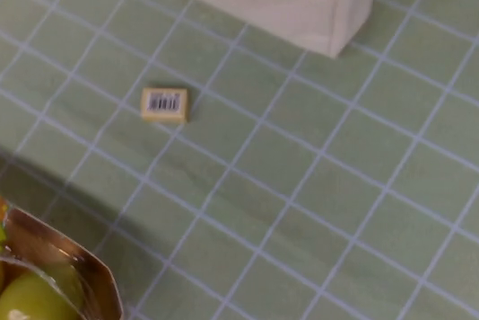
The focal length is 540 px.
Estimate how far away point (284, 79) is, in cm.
38.3
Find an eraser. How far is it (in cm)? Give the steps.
Pixel: (163, 104)
Edges: (141, 104), (187, 105)
Size in pixels = sqrt((187 - 141)^2 + (105 - 104)^2) = 46 px
Actual size ≈ 3.4 cm
Depth = focal length * actual size / size in pixels = 540 * 3.4 / 46 = 39.9 cm
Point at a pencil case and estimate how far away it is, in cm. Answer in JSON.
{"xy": [300, 14], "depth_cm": 33.4}
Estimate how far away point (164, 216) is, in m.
0.375
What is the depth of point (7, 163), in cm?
39.8
